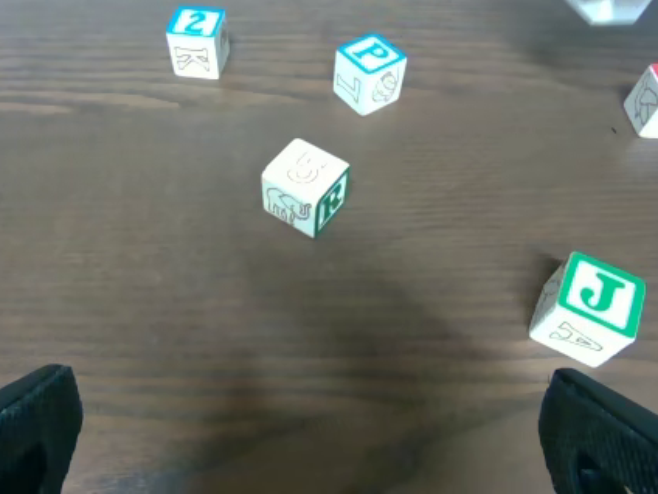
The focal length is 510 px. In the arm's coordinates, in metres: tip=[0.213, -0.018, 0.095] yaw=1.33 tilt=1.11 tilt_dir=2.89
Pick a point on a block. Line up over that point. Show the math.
Block: pixel (590, 305)
Going straight down, the gripper lands at: (294, 490)
Error right in the picture: about 0.113 m
Error up in the picture: about 0.061 m
Picture right, in the arm's axes = (cos(yaw), sin(yaw)) = (cos(1.33), sin(1.33)) = (0.238, 0.971)
Picture up, in the arm's axes = (-sin(yaw), cos(yaw)) = (-0.971, 0.238)
Move = error right * picture right + error up * picture up = 0.113 * (0.238, 0.971) + 0.061 * (-0.971, 0.238) = (-0.032, 0.124) m
Goal = tip + move = (0.213, -0.018) + (-0.032, 0.124) = (0.181, 0.106) m
Length of the move = sqrt((-0.032)^2 + 0.124^2) = 0.128 m
Lined up to begin with (within 0.02 m)? 0.128 >= 0.02, so no
